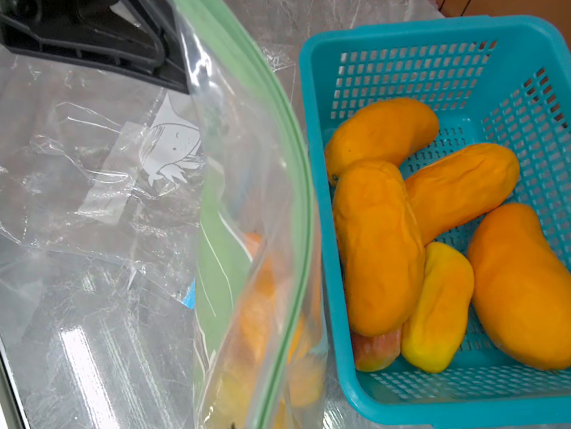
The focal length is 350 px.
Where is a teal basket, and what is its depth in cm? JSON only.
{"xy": [491, 71], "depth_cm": 38.9}
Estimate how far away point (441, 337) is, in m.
0.31
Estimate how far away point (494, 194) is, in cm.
34.9
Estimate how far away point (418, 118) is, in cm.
38.0
